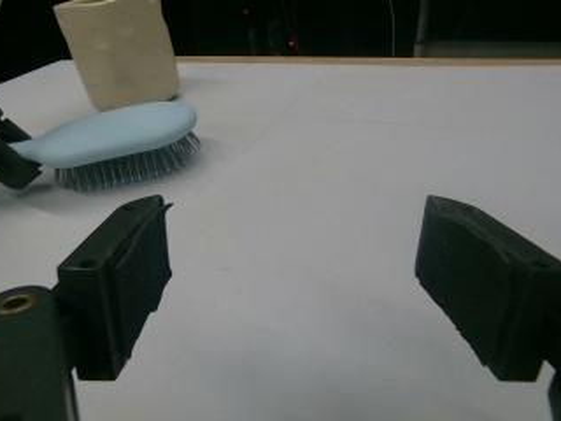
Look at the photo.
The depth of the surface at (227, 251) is 20 centimetres.
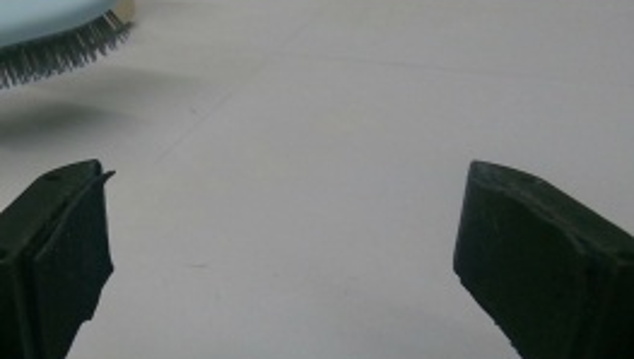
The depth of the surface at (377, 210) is 21 centimetres.
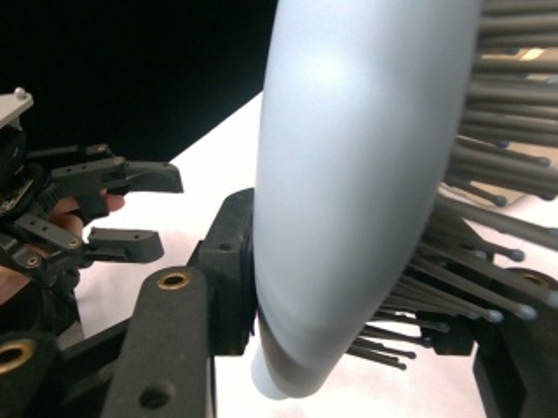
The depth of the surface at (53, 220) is 28 centimetres.
